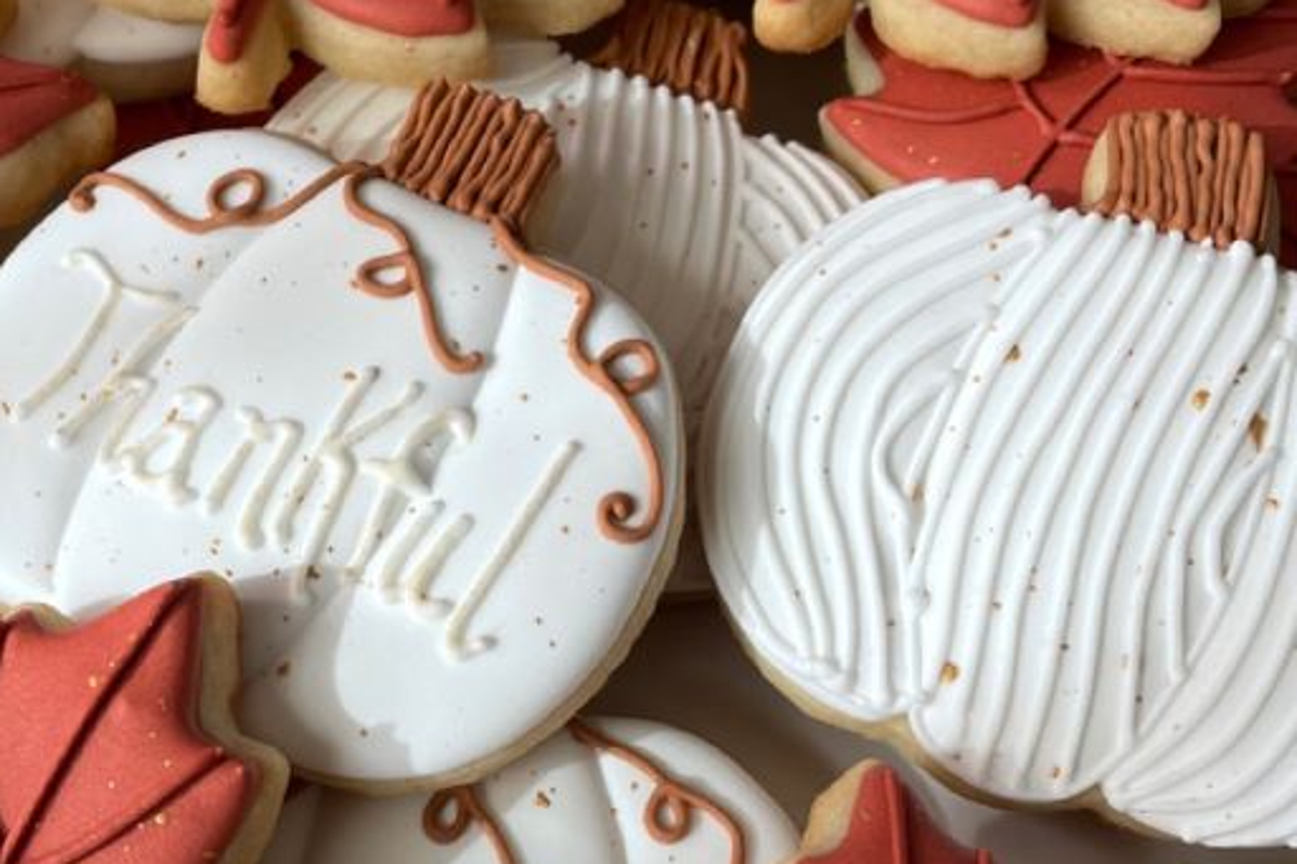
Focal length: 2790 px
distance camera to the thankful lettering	321 mm
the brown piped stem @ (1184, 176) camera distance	334 mm
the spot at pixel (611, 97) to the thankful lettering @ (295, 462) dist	75 mm
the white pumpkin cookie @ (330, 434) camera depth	322 mm
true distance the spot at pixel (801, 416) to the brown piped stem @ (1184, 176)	55 mm
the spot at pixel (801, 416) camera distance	329 mm
